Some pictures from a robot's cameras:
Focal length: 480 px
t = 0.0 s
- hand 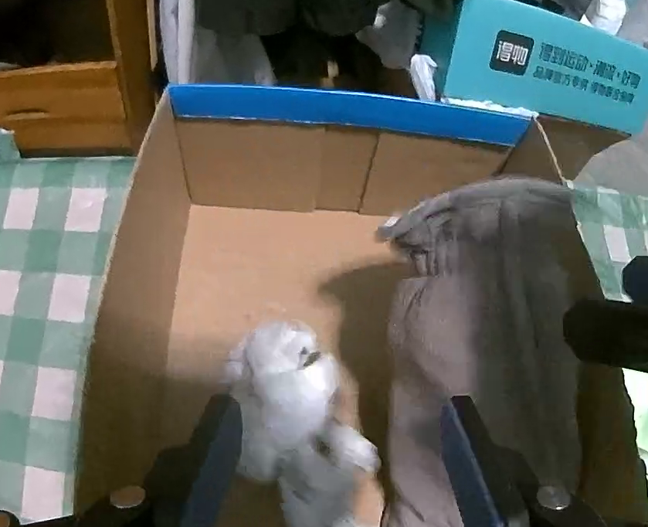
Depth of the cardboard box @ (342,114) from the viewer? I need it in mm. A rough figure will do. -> about 267 mm
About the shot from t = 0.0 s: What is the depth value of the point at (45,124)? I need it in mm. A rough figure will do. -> about 711 mm
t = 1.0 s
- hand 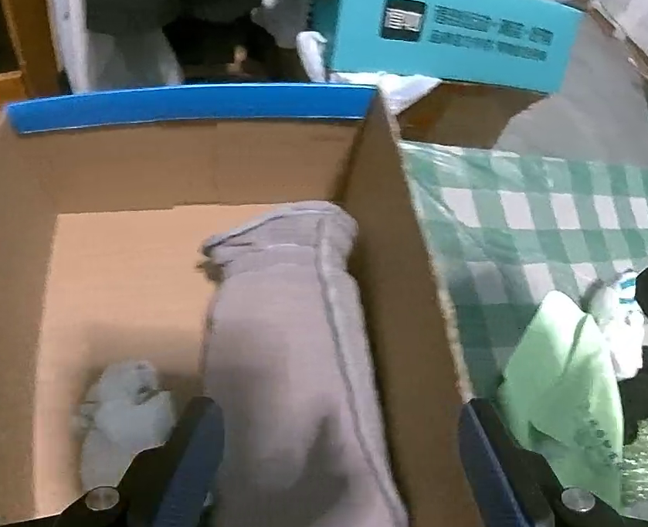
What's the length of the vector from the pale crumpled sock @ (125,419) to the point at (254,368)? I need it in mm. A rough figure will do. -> about 72 mm
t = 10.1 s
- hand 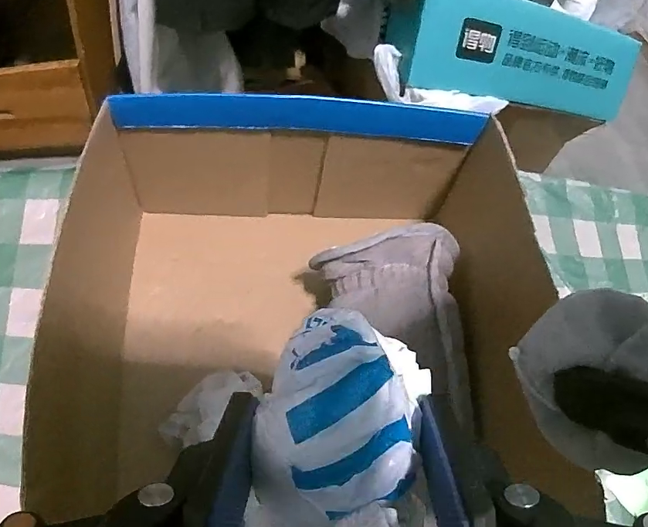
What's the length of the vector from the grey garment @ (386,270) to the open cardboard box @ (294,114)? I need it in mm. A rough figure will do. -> about 101 mm
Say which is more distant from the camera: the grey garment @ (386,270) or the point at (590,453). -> the grey garment @ (386,270)
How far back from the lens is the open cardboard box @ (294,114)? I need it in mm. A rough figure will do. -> about 253 mm
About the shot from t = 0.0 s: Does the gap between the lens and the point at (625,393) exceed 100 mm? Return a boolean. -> true
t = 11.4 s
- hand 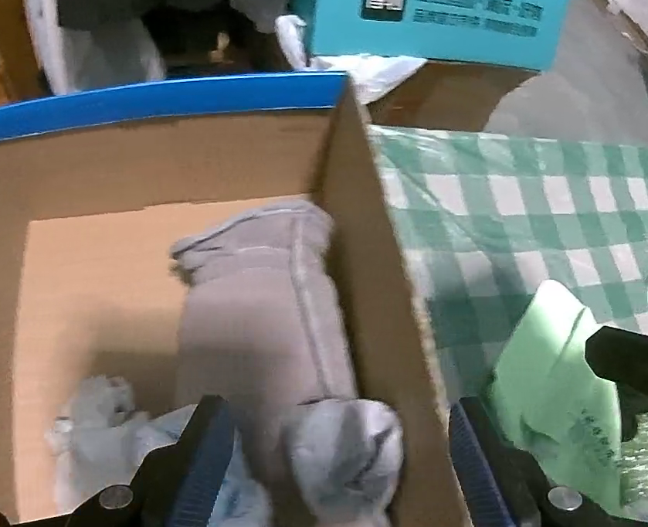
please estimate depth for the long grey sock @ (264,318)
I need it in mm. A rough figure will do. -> about 231 mm
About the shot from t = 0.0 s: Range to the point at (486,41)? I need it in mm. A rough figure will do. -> about 482 mm
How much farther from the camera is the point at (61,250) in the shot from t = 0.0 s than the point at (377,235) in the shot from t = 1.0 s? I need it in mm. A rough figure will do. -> 47 mm
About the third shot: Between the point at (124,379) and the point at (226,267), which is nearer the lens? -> the point at (124,379)
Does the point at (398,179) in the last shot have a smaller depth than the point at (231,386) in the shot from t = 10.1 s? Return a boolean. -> false
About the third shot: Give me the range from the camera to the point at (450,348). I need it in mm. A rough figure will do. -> about 252 mm
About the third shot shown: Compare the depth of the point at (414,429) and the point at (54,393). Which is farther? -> the point at (54,393)
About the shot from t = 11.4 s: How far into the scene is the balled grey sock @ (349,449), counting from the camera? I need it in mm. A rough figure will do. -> about 187 mm
